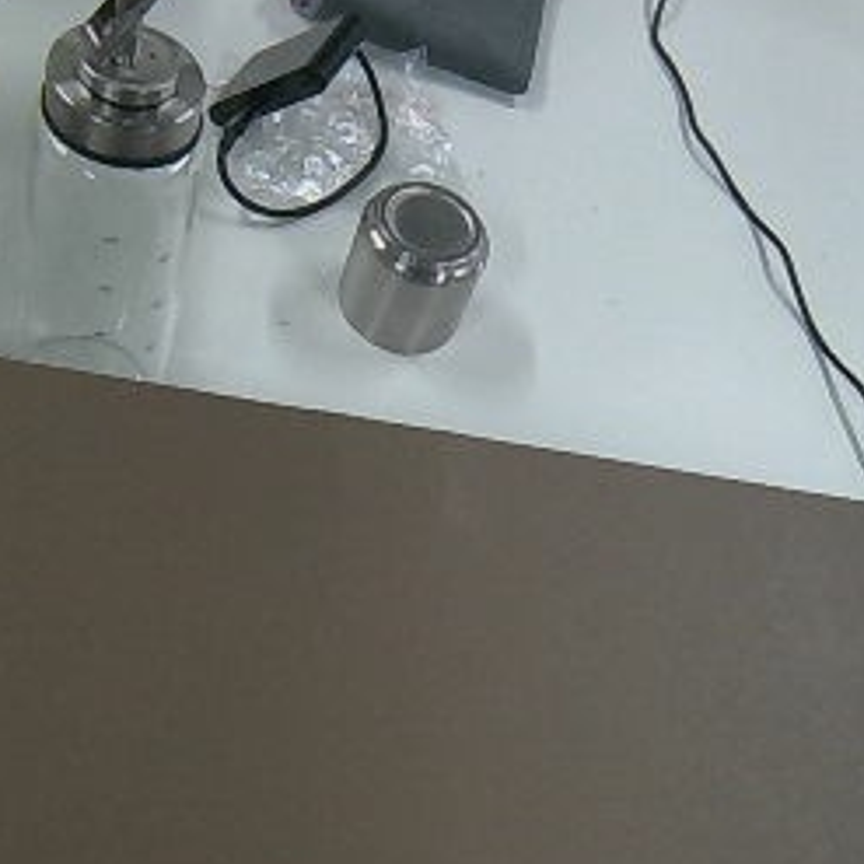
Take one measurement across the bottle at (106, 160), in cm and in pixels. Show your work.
True span: about 4.9 cm
Edge pixels: (41, 151), (194, 172)
Span in pixels = sqrt((194 - 41)^2 + (172 - 151)^2) = 154 px
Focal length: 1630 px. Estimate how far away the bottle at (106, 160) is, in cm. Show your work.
Distance = focal length * true span / span in pixels = 1630 * 4.9 / 154 = 51.9 cm
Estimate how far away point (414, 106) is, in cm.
78.8
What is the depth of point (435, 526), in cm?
54.5
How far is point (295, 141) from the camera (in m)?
0.746
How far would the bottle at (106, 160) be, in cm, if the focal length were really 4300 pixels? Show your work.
Distance = focal length * true span / span in pixels = 4300 * 4.9 / 154 = 136.8 cm
